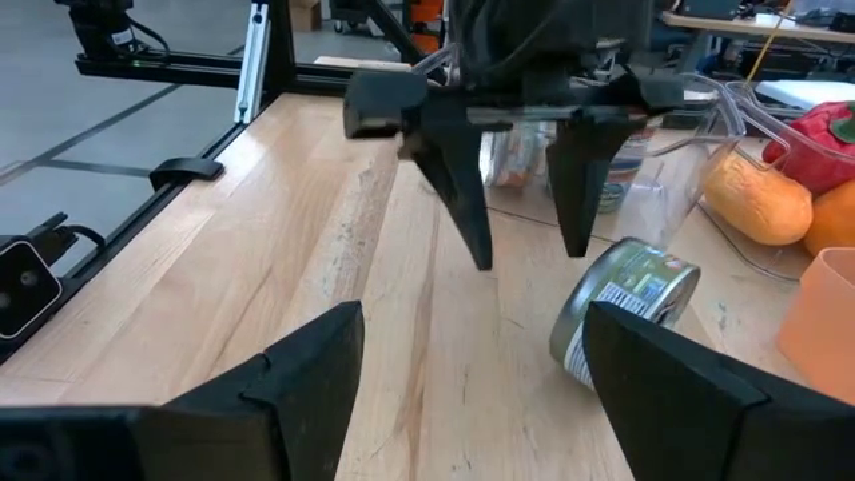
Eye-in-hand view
TCP to the pepper along tool axis (centimeters)	28.1
the pepper left or right of hand	right
